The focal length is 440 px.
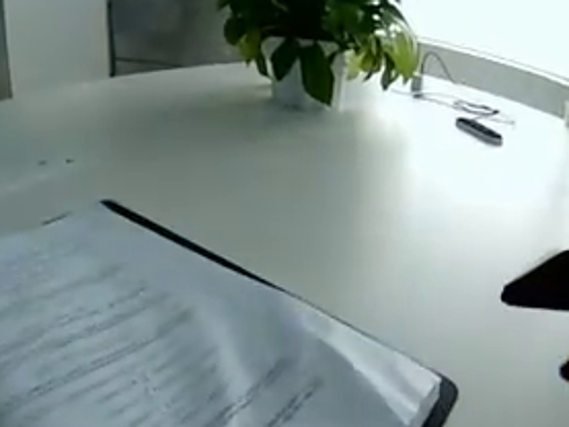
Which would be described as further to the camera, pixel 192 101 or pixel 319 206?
pixel 192 101

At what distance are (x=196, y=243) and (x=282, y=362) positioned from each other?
143 mm

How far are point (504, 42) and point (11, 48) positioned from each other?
9.116ft

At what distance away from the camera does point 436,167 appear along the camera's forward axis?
55.8 cm

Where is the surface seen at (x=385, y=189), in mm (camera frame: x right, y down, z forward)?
(108, -27, 456)

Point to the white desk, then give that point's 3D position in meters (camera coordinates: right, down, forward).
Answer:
(395, 187), at (0.122, -0.030, 0.463)

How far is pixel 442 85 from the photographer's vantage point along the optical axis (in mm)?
1475

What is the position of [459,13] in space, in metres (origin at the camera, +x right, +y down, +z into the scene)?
(0.966, -1.064, 1.996)

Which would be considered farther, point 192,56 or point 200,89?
point 192,56

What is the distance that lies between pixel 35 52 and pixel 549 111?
115.74 inches

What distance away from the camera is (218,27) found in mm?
2849

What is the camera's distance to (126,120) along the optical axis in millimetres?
643

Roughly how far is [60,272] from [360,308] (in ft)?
0.634

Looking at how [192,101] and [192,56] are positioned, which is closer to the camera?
[192,101]

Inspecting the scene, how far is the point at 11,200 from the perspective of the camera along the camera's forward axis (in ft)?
1.184

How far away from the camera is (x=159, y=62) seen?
10.607ft

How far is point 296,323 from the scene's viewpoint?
22.5 centimetres

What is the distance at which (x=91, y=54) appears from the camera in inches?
104.22
